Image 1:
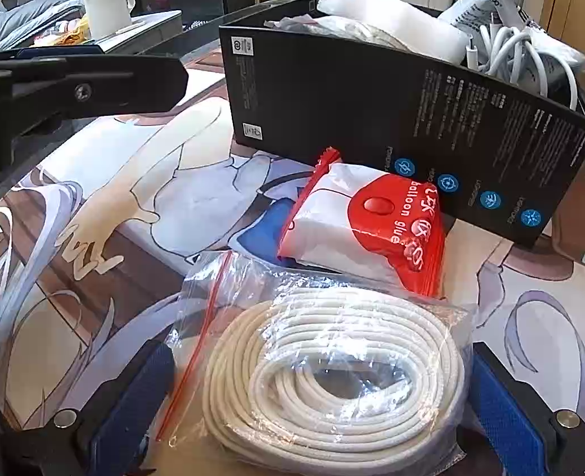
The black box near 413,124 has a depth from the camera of 138 mm.
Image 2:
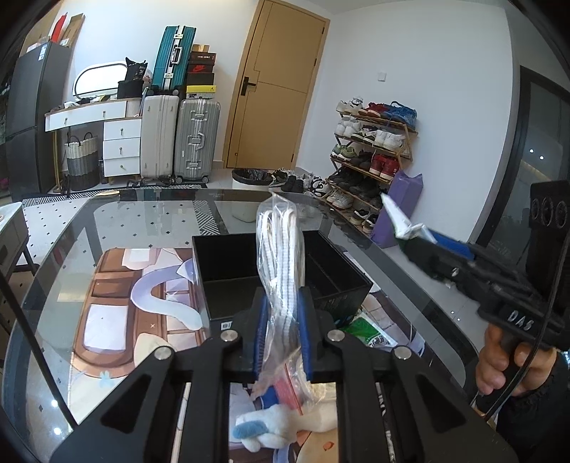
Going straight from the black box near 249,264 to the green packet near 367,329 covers 177 mm.
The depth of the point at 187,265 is 295 mm.
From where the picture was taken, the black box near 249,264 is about 285 mm away.
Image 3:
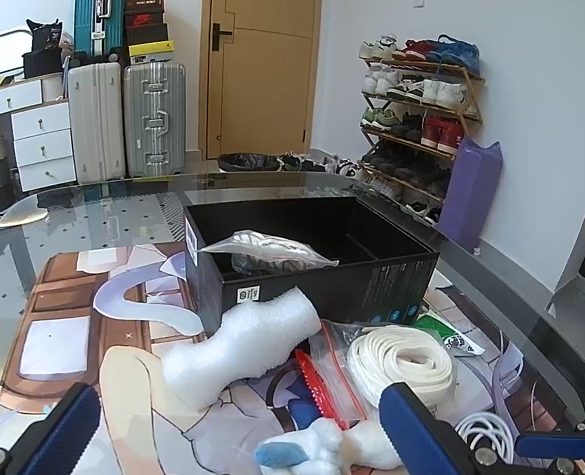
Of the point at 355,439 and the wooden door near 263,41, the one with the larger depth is the wooden door near 263,41.
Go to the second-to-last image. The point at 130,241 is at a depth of 307 mm.
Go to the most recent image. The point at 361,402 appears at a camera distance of 157 mm.
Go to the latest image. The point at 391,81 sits 1606 mm from the camera.
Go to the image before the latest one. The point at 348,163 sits 1666 mm from the camera.
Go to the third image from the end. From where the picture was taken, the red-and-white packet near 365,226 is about 125 mm away.
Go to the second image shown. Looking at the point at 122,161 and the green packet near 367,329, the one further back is the point at 122,161.
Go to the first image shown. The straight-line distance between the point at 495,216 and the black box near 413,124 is 59 mm.
